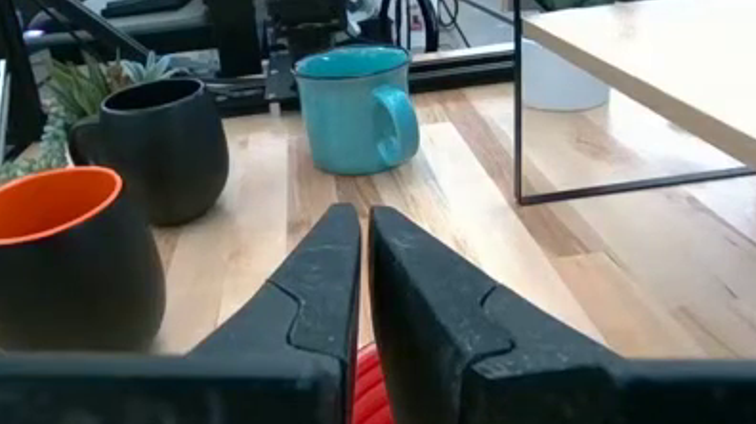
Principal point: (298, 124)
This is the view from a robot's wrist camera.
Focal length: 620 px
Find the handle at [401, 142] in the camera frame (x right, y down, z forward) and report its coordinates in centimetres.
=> (8.6, 1.3, 54.2)
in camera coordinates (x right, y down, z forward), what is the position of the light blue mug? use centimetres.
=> (4.9, -1.1, 53.8)
